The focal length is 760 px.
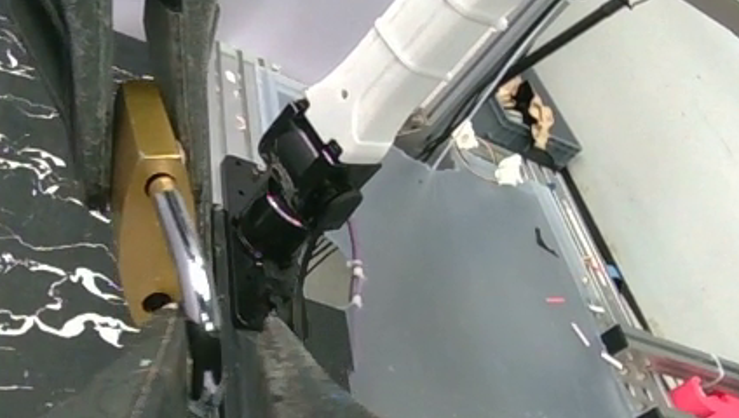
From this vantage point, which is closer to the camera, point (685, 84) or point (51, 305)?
point (51, 305)

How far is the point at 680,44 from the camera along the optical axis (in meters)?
2.962

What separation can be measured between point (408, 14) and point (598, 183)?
262.5 centimetres

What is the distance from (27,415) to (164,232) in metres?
0.360

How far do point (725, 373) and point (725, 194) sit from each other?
1.791 meters

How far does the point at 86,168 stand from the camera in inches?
6.75

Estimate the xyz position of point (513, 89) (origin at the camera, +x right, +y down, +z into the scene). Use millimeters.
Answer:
(539, -462, 3099)

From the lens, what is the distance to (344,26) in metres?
0.870

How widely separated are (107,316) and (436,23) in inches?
12.11

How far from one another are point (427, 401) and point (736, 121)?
2.348 metres

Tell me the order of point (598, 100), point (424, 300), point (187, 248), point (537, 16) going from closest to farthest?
1. point (187, 248)
2. point (424, 300)
3. point (537, 16)
4. point (598, 100)

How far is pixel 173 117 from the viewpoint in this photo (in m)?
0.178

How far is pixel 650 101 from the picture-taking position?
2.969 meters

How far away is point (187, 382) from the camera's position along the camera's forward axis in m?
0.122

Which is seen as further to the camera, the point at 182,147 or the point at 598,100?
the point at 598,100

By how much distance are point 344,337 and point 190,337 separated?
54.2 centimetres

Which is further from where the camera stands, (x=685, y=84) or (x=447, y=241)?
(x=685, y=84)

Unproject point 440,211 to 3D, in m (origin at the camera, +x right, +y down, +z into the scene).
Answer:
(0.077, 0.004, 0.908)

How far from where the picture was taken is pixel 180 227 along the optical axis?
14.7 centimetres

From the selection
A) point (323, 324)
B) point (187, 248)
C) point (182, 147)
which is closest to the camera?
point (187, 248)

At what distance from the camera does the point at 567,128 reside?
126.48 inches

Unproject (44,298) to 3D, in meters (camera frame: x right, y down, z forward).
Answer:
(-0.229, 0.063, 0.501)

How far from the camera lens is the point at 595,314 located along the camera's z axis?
96.5cm
